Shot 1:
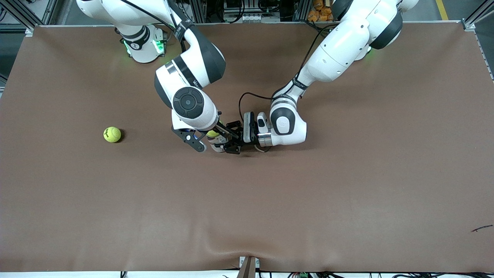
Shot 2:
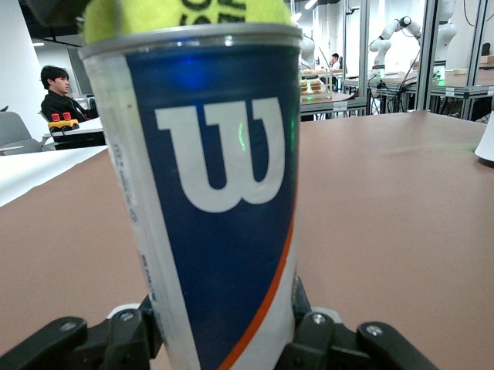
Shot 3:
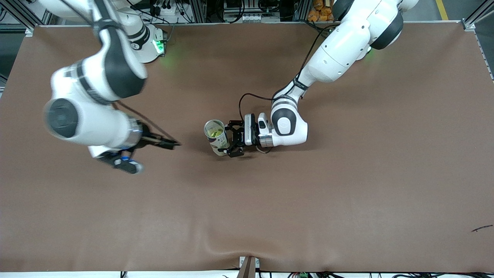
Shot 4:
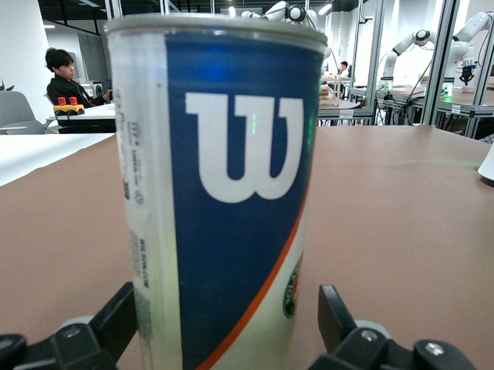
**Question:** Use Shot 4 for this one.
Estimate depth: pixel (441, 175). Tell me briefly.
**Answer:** I'd estimate 60.2 cm.

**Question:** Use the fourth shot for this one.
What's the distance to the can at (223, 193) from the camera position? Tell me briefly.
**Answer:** 9.2 cm from the camera.

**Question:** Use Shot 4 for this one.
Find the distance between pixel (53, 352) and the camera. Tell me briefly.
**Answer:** 9.6 cm.

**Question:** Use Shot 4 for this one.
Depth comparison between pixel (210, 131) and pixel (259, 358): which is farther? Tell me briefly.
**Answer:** Pixel (259, 358) is the farther one.

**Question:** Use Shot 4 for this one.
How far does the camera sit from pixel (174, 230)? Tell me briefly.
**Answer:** Pixel (174, 230) sits about 9.6 cm away.

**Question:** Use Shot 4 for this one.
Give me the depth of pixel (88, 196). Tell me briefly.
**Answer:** About 52.8 cm from the camera.

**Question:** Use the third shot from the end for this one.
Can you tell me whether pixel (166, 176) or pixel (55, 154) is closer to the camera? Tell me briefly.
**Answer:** Going with pixel (166, 176).

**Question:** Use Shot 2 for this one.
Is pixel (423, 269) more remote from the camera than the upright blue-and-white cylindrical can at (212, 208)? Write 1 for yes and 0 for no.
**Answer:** 1

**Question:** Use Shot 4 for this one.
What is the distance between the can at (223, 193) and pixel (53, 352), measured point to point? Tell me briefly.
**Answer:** approx 7.6 cm

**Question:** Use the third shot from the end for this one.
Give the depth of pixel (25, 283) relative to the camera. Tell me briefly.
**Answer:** About 34.3 cm.

